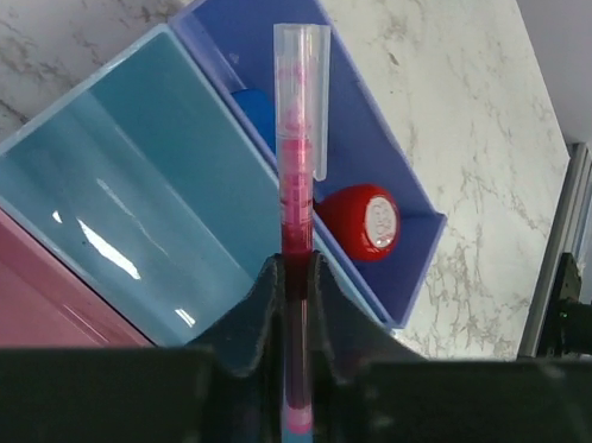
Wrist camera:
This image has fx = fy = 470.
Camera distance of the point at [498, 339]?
Approximately 484 mm
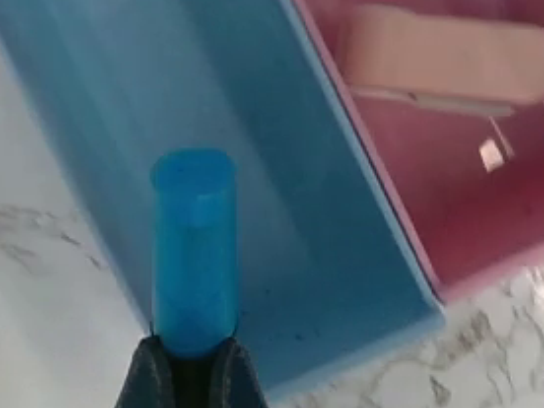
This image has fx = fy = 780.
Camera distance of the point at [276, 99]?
Approximately 271 mm
